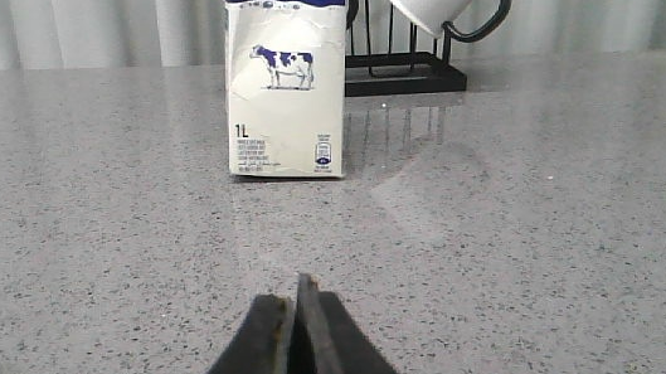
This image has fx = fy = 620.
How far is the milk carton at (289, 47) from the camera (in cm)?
37.6
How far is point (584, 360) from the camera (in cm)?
23.7
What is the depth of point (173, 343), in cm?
25.4
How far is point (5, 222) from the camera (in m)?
0.366
